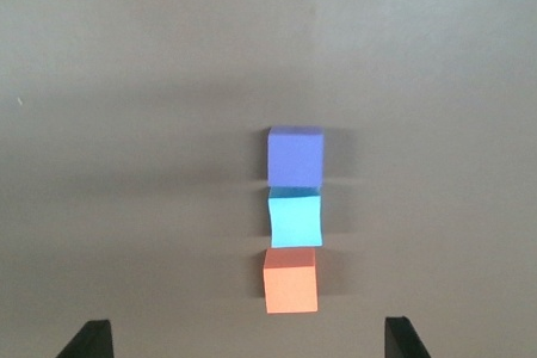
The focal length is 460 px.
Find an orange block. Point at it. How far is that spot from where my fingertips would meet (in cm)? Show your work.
Where the fingertips would meet: at (249, 325), depth ≈ 16.4 cm
Orange block: at (289, 267), depth ≈ 55.3 cm
Ahead = object depth − fingertip depth = 55.3 − 16.4 = 38.9 cm
Right of the fingertips ≈ 2.2 cm
Down from the fingertips ≈ 7.3 cm
Straight-line distance = √(ahead² + right² + down²) = √(38.9² + 2.2² + 7.3²) = 39.6 cm
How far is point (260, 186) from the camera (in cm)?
58.7
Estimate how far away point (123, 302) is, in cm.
63.9
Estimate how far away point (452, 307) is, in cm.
61.2
